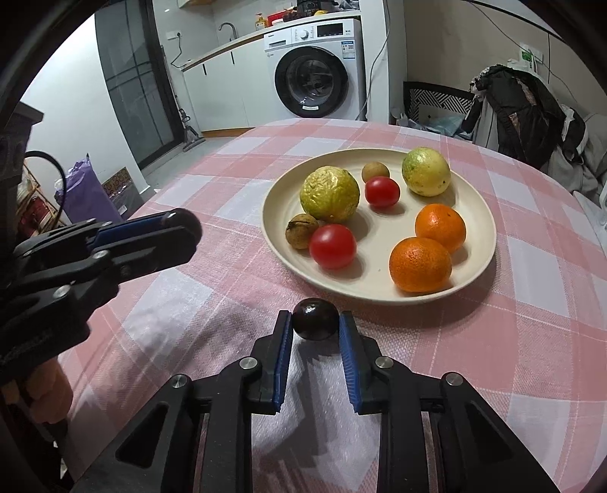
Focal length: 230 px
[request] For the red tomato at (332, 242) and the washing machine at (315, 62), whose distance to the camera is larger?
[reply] The washing machine.
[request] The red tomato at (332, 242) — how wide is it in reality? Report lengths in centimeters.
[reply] 3.0 cm.
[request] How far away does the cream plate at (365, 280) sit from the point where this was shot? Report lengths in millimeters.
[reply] 150 mm.
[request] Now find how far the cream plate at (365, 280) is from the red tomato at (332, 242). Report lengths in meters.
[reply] 0.034 m.
